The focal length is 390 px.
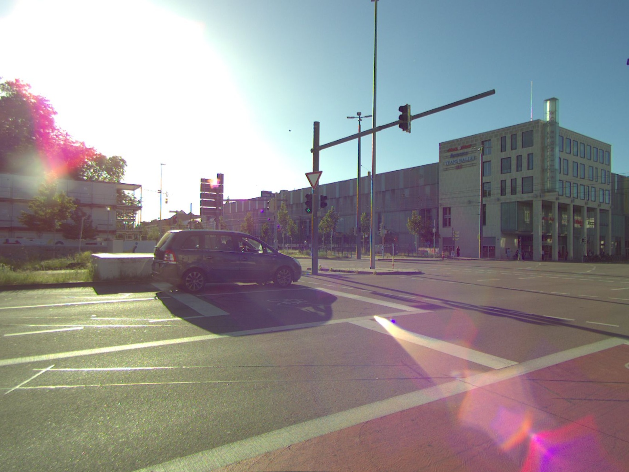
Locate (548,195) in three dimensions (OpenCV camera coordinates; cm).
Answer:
(3735, -621, 6399)

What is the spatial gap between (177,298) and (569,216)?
75.3 metres

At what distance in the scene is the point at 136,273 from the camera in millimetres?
9190

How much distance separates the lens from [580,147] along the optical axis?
232ft

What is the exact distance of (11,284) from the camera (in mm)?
9843

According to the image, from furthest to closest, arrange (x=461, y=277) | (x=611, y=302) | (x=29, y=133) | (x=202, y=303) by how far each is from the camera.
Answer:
(x=29, y=133) > (x=461, y=277) > (x=611, y=302) > (x=202, y=303)

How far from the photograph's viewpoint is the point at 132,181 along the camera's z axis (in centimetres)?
4611

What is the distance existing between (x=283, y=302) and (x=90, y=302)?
13.3 feet

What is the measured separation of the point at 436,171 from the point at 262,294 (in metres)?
72.2

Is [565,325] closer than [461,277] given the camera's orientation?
Yes

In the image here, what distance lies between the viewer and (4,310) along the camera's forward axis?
6995 mm

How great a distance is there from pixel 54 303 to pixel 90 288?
7.63ft

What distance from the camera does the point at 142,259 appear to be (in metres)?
9.25

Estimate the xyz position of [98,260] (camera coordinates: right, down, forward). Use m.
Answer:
(-6.48, 0.72, 11.31)

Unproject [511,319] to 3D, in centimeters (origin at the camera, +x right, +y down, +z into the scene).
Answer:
(373, 152, 754)

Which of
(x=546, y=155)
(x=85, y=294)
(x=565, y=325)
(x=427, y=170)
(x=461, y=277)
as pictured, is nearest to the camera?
(x=565, y=325)

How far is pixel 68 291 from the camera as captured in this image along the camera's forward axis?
9201 millimetres

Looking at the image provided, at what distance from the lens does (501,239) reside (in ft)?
220

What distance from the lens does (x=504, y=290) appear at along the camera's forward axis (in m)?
11.8

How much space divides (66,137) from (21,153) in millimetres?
12238

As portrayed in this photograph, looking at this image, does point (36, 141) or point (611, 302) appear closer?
point (611, 302)

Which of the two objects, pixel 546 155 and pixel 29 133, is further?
pixel 546 155

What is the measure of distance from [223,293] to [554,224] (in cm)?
6906
